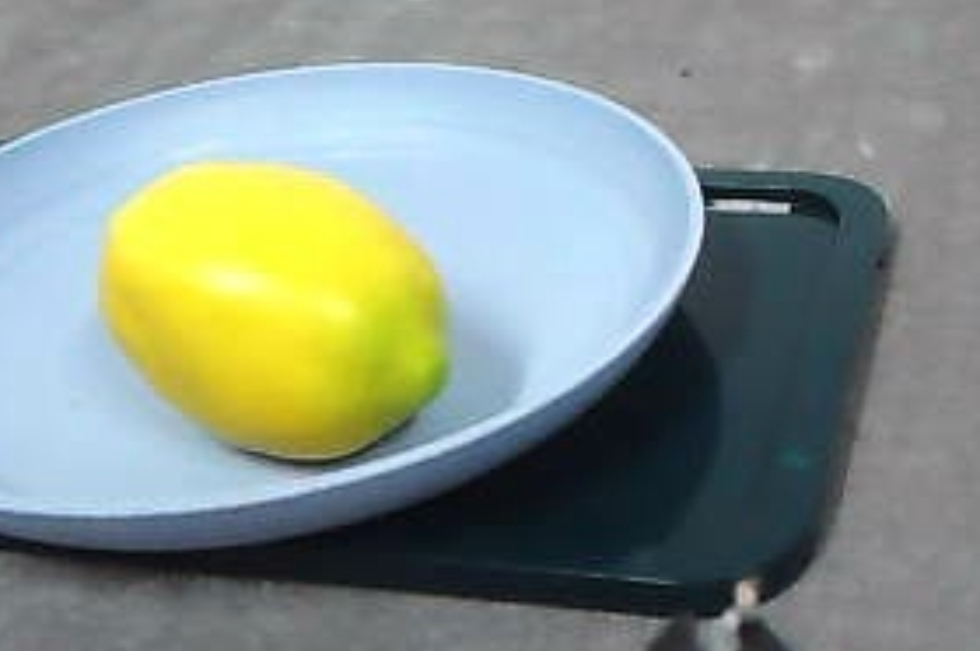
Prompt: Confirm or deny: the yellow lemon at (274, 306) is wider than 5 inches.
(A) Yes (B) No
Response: B

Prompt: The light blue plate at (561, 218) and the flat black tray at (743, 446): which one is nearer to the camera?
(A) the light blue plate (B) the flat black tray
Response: B

